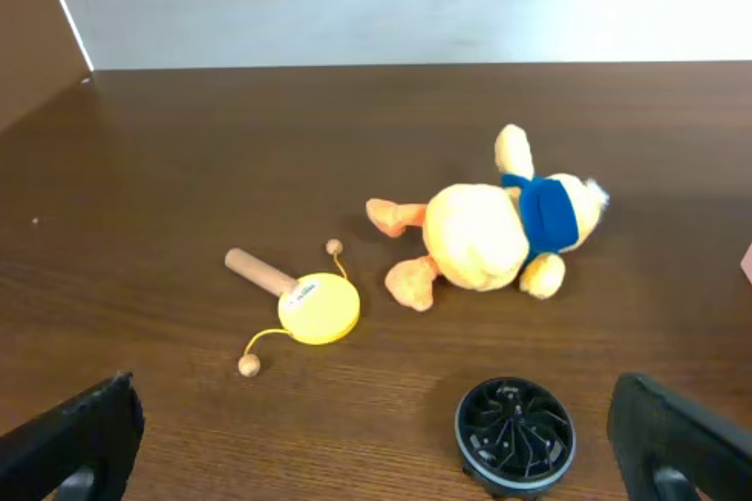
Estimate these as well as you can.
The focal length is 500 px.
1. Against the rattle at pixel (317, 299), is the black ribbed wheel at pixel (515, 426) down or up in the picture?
down
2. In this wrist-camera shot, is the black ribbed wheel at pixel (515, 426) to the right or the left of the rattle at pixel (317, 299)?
right
